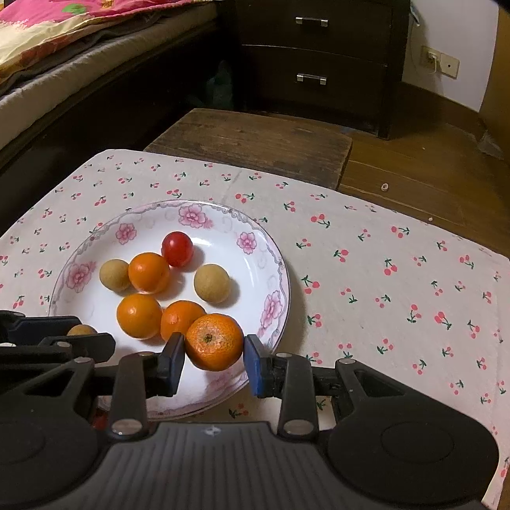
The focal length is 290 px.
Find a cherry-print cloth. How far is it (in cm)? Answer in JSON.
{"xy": [389, 291], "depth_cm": 21.1}
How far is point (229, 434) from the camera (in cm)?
5.5
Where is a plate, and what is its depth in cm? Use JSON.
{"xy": [225, 238], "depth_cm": 24.7}
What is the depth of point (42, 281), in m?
0.266
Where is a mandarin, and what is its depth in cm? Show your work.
Pixel: (149, 271)
Endpoints: (128, 273), (169, 273)
Size in the image = 169 − 128 = 41 px
True size ≈ 3.2 cm
Distance = focal length × true size / size in the image = 290 × 3.2 / 41 = 22.6 cm
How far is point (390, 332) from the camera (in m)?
0.192
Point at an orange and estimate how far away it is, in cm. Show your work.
Pixel: (214, 339)
Endpoints: (214, 313), (214, 370)
Size in the image = 370 − 313 = 57 px
True size ≈ 2.9 cm
Distance = focal length × true size / size in the image = 290 × 2.9 / 57 = 14.8 cm
